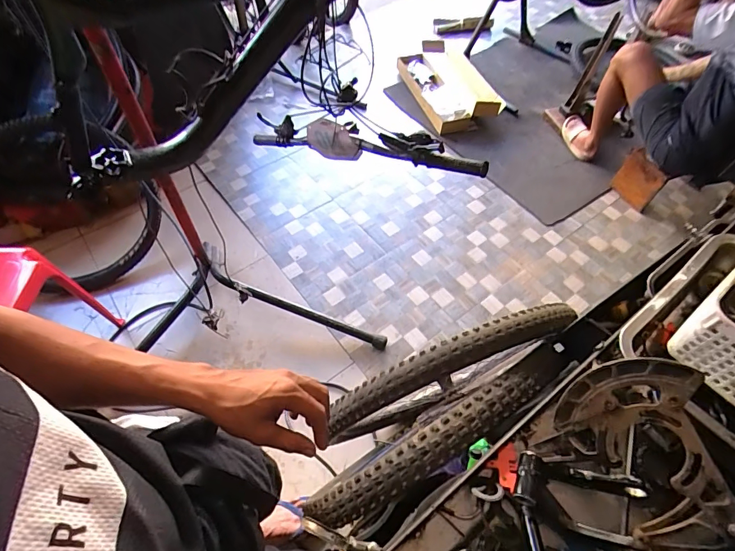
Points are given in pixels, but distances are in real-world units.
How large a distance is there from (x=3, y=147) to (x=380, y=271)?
1.461m

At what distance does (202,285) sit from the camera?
145.9 centimetres

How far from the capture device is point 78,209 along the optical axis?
65.12 inches

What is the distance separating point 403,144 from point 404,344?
839 mm

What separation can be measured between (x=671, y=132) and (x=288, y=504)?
6.022 feet

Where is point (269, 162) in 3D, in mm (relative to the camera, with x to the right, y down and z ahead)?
(-473, -543, 1942)

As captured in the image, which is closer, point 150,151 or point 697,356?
point 697,356

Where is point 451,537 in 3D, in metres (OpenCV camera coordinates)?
(0.087, 0.275, 0.429)

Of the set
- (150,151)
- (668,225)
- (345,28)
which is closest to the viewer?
(150,151)

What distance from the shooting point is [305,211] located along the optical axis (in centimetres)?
180.2

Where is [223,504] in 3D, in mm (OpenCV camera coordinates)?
(-149, 238, 417)

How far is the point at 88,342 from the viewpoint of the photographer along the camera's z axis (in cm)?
40.0

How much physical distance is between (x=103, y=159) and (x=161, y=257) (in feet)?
2.696

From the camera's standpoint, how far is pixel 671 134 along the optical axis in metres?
1.534

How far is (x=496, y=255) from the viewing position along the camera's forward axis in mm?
1684

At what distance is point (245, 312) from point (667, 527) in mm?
1322

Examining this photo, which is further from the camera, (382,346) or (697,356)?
(382,346)

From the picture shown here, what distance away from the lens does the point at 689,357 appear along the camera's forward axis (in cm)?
43.2

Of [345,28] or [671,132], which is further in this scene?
[345,28]

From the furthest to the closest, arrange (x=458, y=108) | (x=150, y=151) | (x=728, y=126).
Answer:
(x=458, y=108) → (x=728, y=126) → (x=150, y=151)

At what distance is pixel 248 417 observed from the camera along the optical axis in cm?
40.5

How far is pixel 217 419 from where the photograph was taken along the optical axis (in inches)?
15.96

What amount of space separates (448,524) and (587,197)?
175.6 cm
